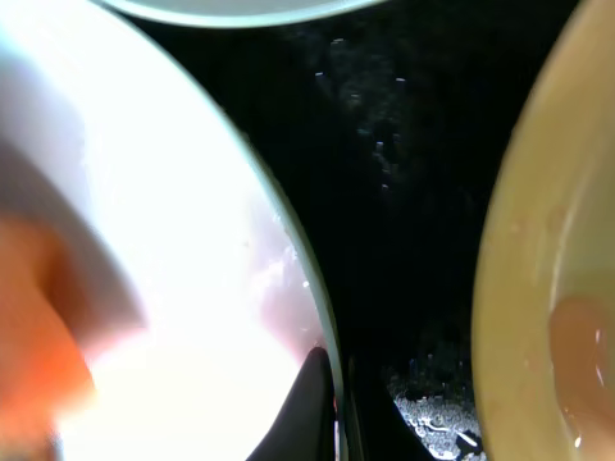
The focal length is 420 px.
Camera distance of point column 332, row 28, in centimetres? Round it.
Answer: It's roughly 8 cm from the lens.
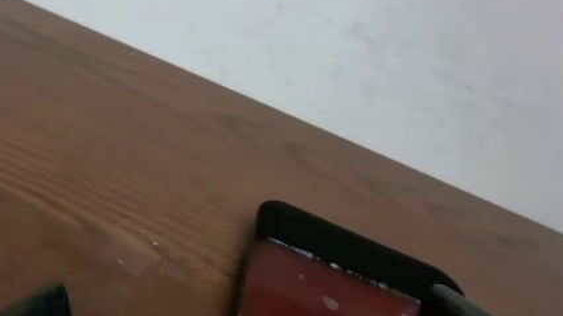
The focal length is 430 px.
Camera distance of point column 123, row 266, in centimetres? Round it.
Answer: It's roughly 29 cm from the lens.
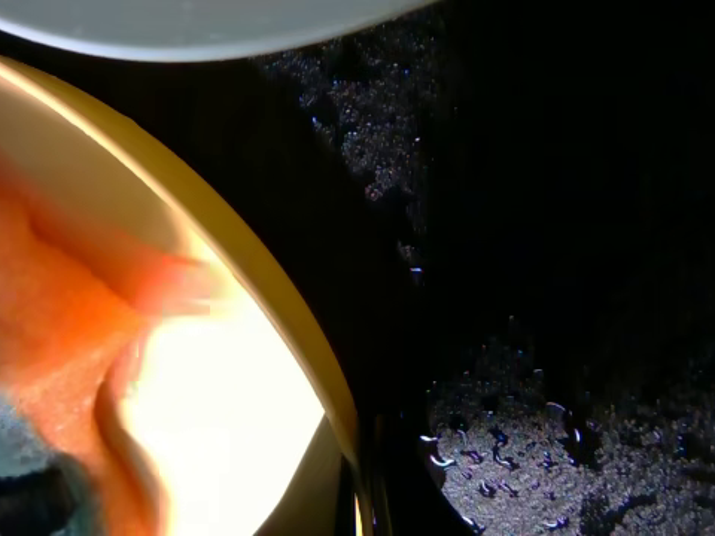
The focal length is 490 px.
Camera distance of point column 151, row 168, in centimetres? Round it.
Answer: It's roughly 9 cm from the lens.
